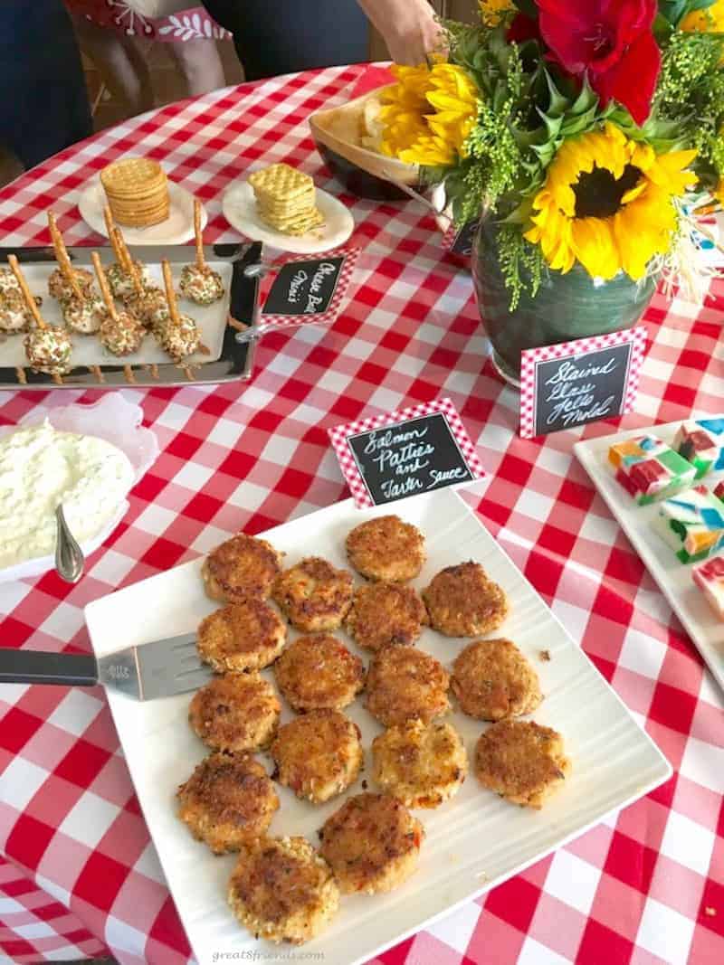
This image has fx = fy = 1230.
Work out how long the small white plate at pixel (300, 245) is. Answer in centimetres. Answer in JSON.
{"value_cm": 14}
Which is further into the scene, the small white plate at pixel (300, 245) or the green ceramic vase? Answer in JSON.
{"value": "small white plate"}
